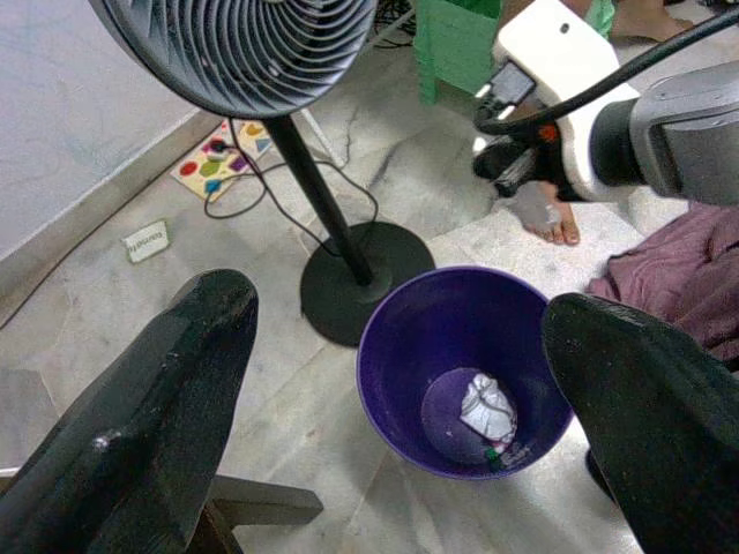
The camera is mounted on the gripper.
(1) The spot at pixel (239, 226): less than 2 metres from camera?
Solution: yes
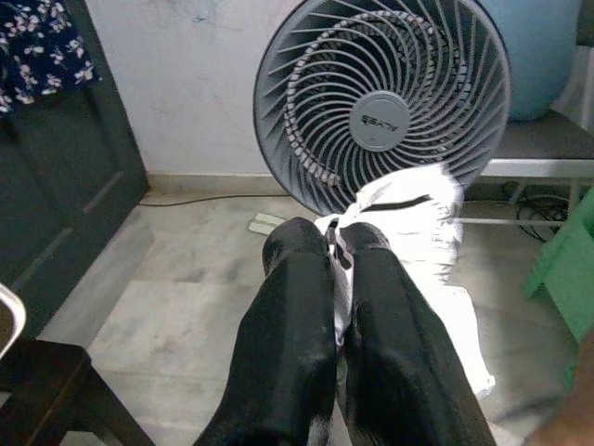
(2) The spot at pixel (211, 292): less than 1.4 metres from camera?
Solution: yes
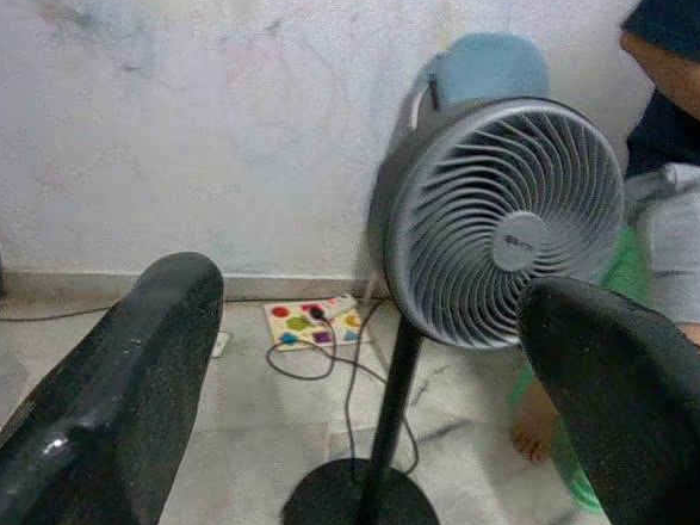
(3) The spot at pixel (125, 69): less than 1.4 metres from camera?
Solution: yes
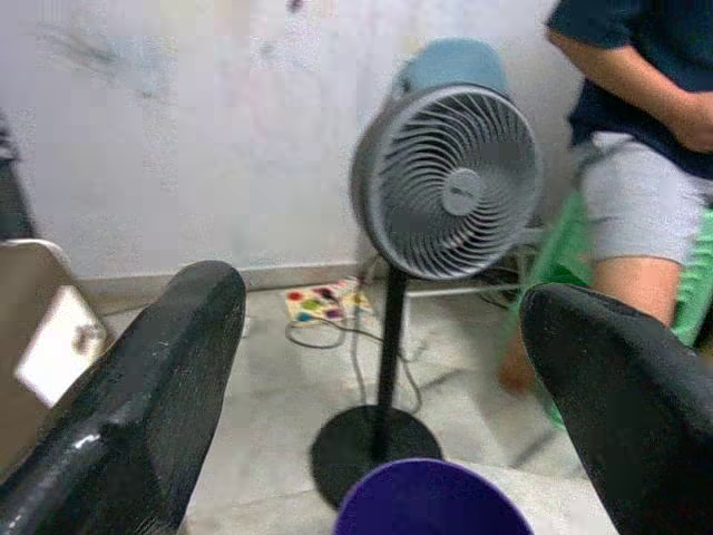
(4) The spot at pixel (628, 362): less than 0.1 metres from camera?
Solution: yes
